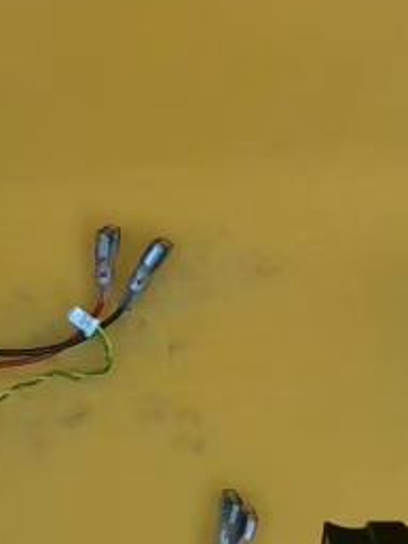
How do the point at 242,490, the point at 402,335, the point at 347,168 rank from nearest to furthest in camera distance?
the point at 347,168 < the point at 402,335 < the point at 242,490

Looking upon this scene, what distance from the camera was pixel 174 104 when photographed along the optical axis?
219 millimetres

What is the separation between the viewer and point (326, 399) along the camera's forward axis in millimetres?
262

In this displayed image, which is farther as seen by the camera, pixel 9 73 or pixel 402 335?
pixel 402 335

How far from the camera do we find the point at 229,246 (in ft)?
0.781

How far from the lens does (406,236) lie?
239 mm

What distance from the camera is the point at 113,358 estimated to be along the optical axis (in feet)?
0.830

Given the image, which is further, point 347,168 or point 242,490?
point 242,490

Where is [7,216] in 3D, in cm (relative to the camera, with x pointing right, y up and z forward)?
(-5.5, 1.5, 23.2)

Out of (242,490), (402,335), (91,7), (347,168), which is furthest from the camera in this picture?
(242,490)

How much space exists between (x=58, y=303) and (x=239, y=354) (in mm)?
55

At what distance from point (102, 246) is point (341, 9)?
9.0 centimetres

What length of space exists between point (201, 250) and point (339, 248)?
3.8 centimetres

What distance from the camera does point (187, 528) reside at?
28.2 cm

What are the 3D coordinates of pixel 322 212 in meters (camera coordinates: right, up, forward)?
(0.032, 0.017, 0.235)

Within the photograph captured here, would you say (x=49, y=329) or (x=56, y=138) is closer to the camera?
(x=56, y=138)

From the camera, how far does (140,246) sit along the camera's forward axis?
0.237 metres

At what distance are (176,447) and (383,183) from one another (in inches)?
4.07

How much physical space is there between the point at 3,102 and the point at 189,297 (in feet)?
0.252

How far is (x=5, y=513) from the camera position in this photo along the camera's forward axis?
0.912 ft

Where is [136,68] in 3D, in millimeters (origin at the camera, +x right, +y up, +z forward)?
(-18, 53, 214)

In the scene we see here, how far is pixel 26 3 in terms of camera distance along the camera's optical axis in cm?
20.5
